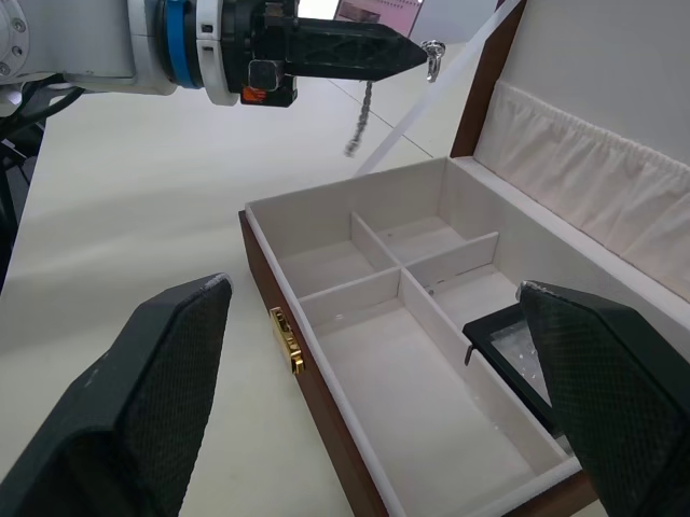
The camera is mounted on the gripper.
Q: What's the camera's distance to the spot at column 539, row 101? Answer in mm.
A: 276 millimetres.
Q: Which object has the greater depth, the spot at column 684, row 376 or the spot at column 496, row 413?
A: The spot at column 496, row 413.
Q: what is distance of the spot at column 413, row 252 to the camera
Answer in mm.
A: 317 millimetres.
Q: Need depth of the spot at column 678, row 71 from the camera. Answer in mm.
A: 205 millimetres.
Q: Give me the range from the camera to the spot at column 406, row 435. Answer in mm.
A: 209 millimetres.
